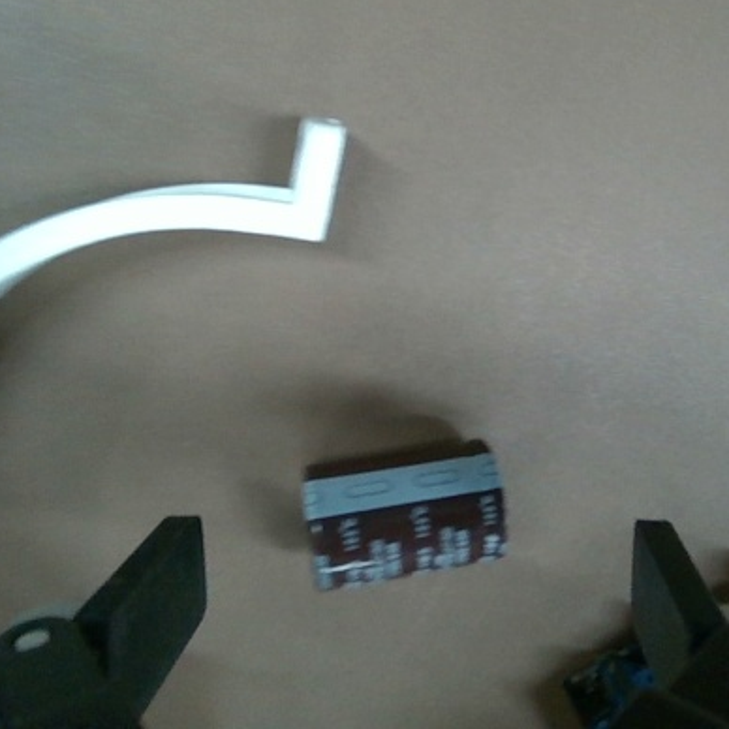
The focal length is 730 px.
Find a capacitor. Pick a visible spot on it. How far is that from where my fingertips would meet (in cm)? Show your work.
Where the fingertips would meet: at (418, 561), depth ~ 16.4 cm
Capacitor: at (404, 515), depth ~ 17.1 cm
Ahead = object depth - fingertip depth = 17.1 - 16.4 = 0.7 cm
Right of the fingertips ~ -0.4 cm
Down from the fingertips ~ -0.8 cm
Distance = sqrt(ahead**2 + right**2 + down**2) = sqrt(0.7**2 + (-0.4)**2 + (-0.8)**2) = 1.1 cm
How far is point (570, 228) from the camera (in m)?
0.19
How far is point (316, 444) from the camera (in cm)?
18.5
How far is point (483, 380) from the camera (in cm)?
19.3
